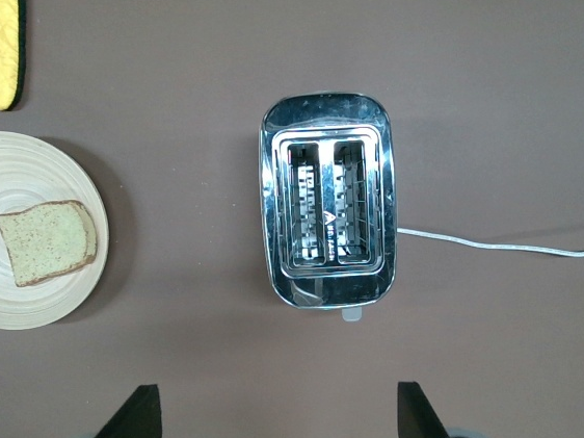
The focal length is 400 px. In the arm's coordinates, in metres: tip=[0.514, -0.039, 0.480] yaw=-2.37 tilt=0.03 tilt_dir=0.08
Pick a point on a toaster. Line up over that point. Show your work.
Toaster: pixel (329, 213)
Spot straight below the gripper: (300, 269)
Gap right in the picture ≈ 0.035 m
Gap up in the picture ≈ 0.063 m
Picture right, in the arm's axes = (cos(yaw), sin(yaw)) = (cos(-2.37), sin(-2.37)) = (-0.717, -0.697)
Picture up, in the arm's axes = (-sin(yaw), cos(yaw)) = (0.697, -0.717)
Move = gap right * picture right + gap up * picture up = 0.035 * (-0.717, -0.697) + 0.063 * (0.697, -0.717) = (0.019, -0.070) m
Target = tip + move = (0.514, -0.039) + (0.019, -0.070) = (0.533, -0.109) m
Length of the move = sqrt(0.019^2 + (-0.070)^2) = 0.073 m
Lined up before moving (within 0.02 m)? 0.073 >= 0.02, so no
